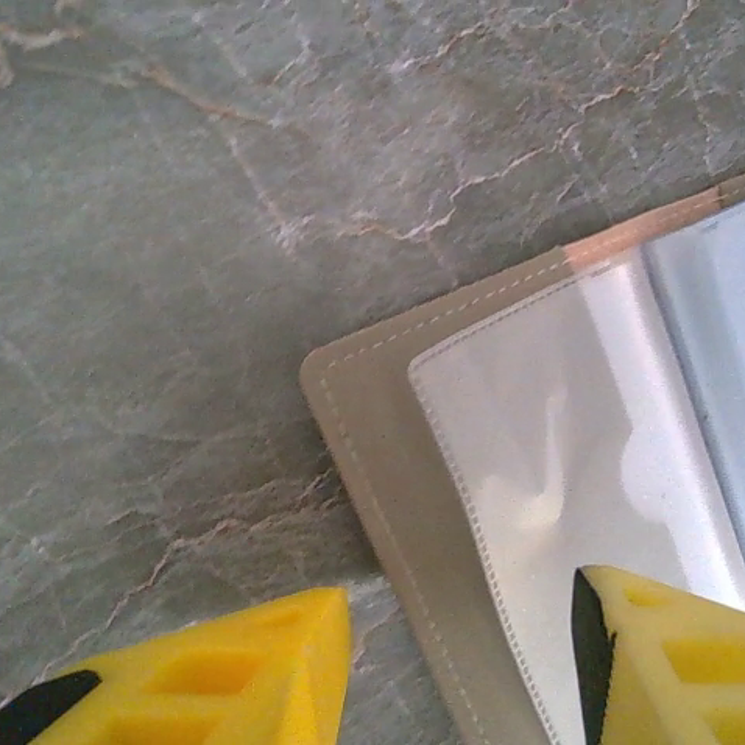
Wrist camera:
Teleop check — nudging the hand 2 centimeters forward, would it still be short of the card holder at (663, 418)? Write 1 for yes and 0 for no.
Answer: 1
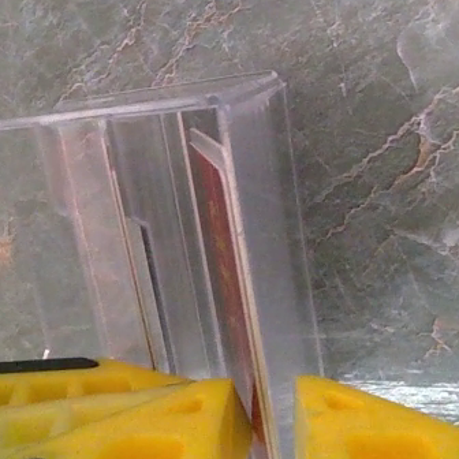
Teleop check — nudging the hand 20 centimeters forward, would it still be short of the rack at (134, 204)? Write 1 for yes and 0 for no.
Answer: 0
